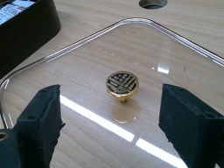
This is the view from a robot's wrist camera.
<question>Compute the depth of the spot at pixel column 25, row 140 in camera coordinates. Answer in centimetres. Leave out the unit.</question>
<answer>6.6</answer>
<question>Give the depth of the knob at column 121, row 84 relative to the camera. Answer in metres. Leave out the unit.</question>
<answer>0.192</answer>
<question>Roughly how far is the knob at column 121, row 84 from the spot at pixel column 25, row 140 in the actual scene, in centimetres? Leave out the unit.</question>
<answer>13.4</answer>
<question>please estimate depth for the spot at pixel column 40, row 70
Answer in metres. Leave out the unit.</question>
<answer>0.258</answer>
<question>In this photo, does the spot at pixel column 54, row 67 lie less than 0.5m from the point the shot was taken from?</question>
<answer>yes</answer>
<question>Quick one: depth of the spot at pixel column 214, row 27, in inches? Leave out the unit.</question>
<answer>11.3</answer>
